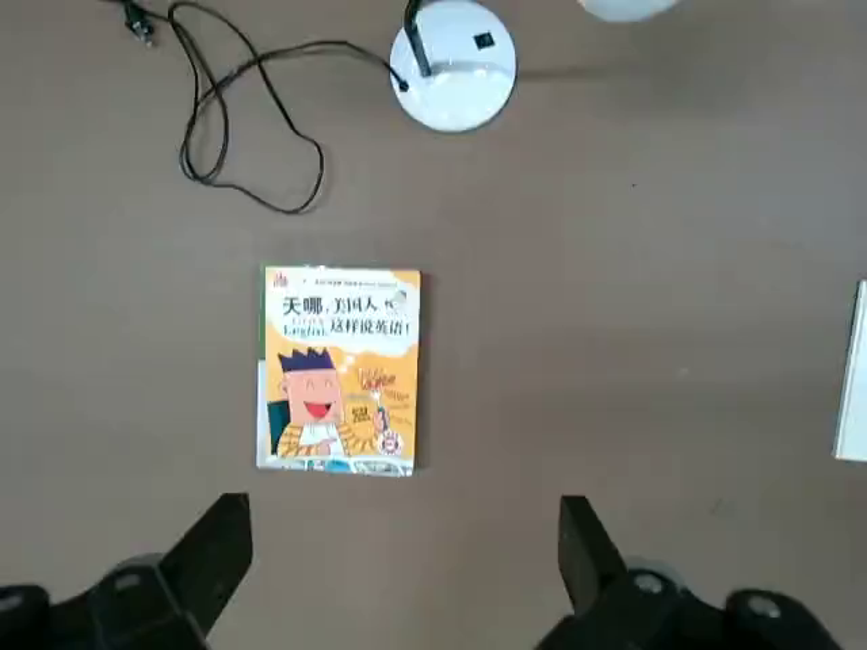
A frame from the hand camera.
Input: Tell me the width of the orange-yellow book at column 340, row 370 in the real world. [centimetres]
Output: 18.6
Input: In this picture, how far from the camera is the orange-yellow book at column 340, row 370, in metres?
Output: 0.603
